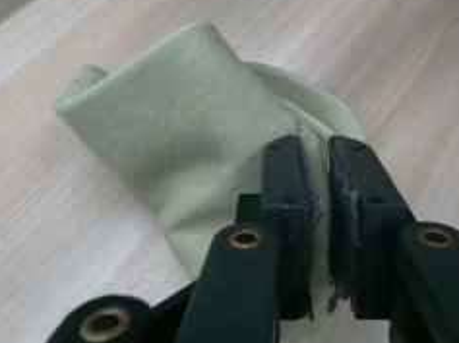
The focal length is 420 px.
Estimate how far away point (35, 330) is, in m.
0.12
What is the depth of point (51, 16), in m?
0.16
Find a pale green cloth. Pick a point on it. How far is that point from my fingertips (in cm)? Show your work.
Where the fingertips would meet: pixel (316, 169), depth ≈ 11.4 cm
Pale green cloth: pixel (177, 117), depth ≈ 9.1 cm
Forward = object depth − fingertip depth = 9.1 − 11.4 = -2.3 cm
Right of the fingertips ≈ -3.2 cm
Down from the fingertips ≈ -1.3 cm
Total distance = √(forward² + right² + down²) = √((-2.3)² + (-3.2)² + (-1.3)²) = 4.1 cm
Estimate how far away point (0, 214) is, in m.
0.13
